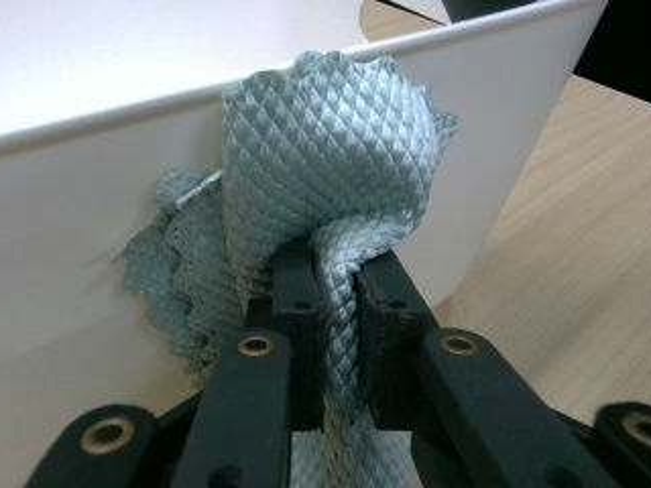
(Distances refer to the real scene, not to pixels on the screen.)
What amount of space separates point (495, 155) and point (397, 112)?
4.17 inches

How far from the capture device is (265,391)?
0.196 ft

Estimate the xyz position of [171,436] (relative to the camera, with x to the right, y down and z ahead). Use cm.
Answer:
(-2.2, 2.8, 6.2)

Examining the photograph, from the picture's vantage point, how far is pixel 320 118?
0.086 metres

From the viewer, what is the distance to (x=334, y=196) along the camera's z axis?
94mm

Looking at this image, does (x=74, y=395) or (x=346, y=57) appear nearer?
(x=346, y=57)

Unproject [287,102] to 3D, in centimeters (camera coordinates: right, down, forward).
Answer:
(-0.7, -2.7, 8.4)

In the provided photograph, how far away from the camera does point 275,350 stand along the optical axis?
68 mm

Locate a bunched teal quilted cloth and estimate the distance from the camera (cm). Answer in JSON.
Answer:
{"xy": [322, 153], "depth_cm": 8.8}

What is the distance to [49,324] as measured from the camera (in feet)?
0.298

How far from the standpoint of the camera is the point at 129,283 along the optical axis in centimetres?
9.6

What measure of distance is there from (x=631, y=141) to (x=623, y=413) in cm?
35.8

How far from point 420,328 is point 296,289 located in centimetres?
2.3

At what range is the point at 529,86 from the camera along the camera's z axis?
166 millimetres

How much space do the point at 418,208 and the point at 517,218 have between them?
0.205 m

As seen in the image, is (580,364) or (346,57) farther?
(580,364)

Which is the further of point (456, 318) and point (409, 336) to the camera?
point (456, 318)

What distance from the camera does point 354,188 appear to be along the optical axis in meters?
0.093
